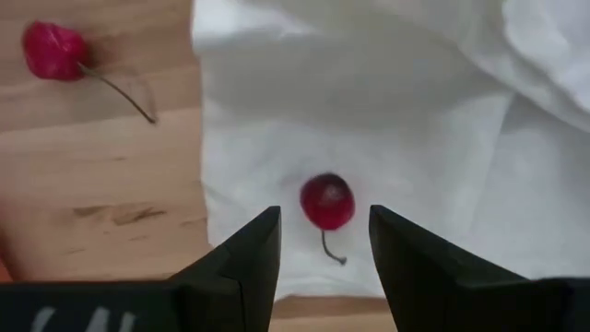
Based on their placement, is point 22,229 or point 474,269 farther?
point 22,229

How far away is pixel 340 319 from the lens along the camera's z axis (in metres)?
0.182

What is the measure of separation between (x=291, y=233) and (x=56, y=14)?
0.140m

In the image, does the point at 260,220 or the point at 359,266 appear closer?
the point at 260,220

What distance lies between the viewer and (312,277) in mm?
159

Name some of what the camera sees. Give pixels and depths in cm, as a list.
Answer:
- cherry [326,200]: 12.2 cm

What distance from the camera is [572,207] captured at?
5.71 inches

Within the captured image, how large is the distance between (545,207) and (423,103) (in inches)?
3.49

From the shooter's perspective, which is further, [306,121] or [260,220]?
[306,121]

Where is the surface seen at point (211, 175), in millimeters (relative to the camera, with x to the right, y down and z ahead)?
(-40, 4, 135)

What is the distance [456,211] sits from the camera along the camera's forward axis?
5.51 inches

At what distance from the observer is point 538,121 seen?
123 mm

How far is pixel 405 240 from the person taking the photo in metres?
0.076

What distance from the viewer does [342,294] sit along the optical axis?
17.0 centimetres

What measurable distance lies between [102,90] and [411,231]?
14.1cm

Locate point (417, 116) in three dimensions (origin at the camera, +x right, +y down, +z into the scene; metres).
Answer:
(0.047, -0.020, 0.120)

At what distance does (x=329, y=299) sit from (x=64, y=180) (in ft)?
0.517

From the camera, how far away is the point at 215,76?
0.118 metres
